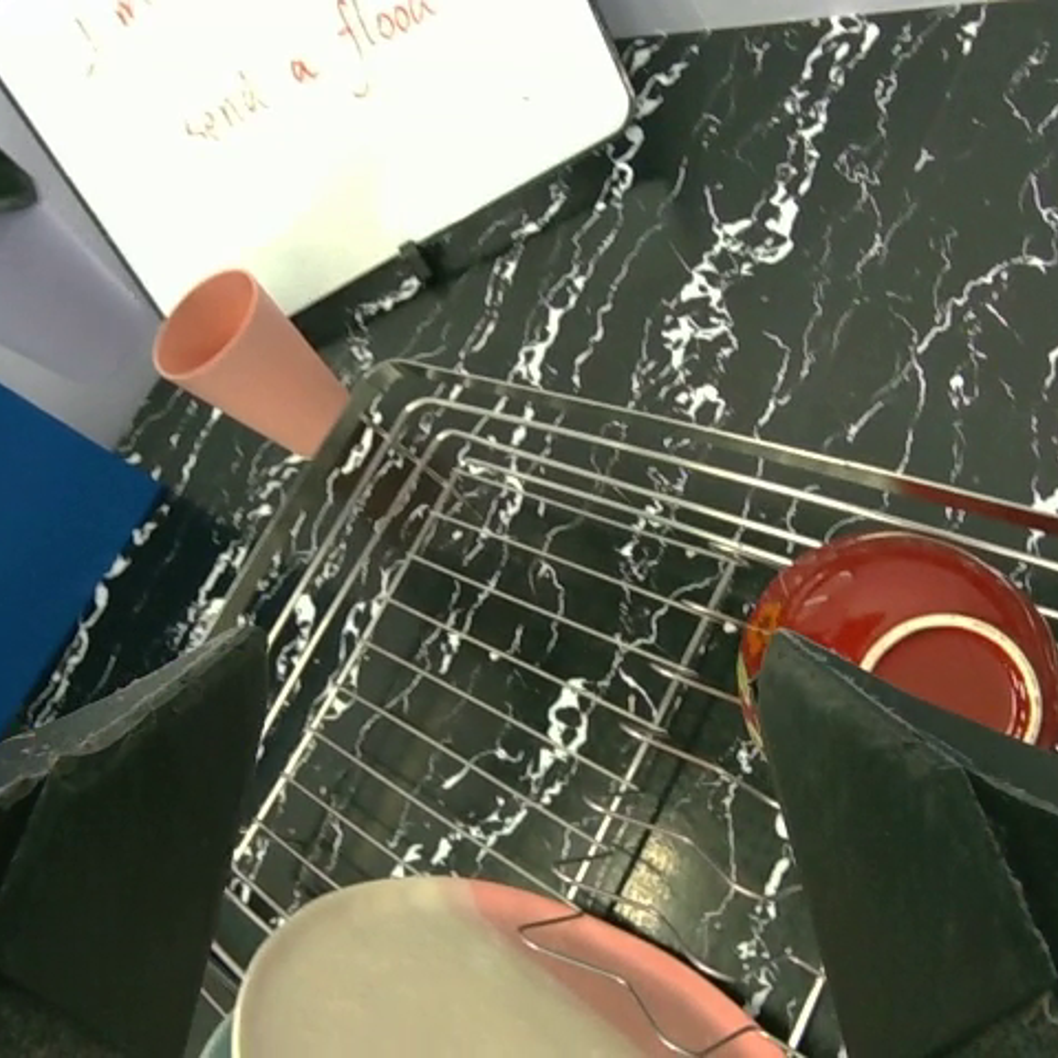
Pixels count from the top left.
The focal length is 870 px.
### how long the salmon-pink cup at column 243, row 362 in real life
5.1 inches.

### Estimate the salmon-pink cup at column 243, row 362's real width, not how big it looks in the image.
3.0 inches.

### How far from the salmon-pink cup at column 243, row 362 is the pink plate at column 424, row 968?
15.0 inches.

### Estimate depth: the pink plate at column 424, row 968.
12.6 inches.

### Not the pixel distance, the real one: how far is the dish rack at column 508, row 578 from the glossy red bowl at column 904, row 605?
10.4 inches.

